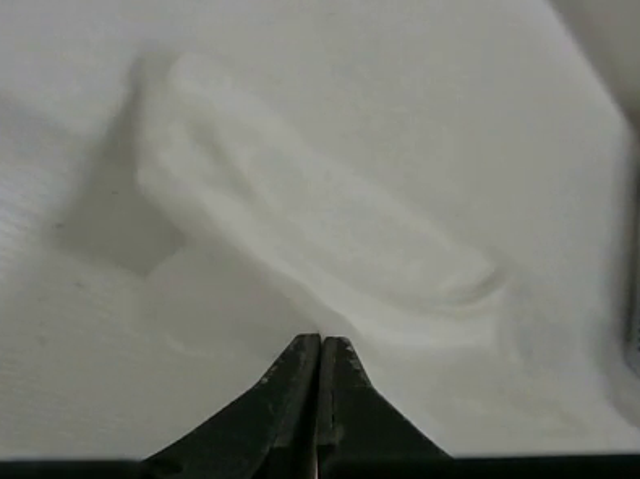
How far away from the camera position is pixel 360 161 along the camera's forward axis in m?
0.388

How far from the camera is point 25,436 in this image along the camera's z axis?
237mm

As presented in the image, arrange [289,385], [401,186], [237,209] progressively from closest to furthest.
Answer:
[289,385]
[237,209]
[401,186]

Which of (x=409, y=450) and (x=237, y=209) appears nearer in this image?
(x=409, y=450)

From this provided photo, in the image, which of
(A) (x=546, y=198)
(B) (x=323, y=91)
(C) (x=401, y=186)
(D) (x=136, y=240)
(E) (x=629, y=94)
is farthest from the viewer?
(E) (x=629, y=94)

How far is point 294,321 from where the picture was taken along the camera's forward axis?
33.9 centimetres

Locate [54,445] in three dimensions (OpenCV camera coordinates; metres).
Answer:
(-0.104, 0.081, 0.244)

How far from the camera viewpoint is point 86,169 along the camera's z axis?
0.871 ft

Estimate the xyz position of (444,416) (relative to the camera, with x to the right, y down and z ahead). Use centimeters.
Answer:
(8.7, 12.4, 43.1)

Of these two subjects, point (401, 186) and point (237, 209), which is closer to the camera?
point (237, 209)

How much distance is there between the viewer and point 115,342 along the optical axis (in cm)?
26.6

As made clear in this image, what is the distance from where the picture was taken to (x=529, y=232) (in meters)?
0.540

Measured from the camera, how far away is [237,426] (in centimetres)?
8.9

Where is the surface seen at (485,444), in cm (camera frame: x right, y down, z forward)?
(12.5, 15.6, 46.6)

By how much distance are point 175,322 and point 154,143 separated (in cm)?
8.2

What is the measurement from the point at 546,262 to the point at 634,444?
0.292 metres

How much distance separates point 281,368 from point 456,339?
34.8 cm

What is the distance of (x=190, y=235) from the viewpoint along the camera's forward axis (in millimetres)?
298

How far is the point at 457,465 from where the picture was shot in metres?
0.033

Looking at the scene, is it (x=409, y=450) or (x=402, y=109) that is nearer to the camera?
(x=409, y=450)

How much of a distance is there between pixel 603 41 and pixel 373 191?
427 mm

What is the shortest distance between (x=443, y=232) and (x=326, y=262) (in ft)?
0.399

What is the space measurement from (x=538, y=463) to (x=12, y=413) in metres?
0.245
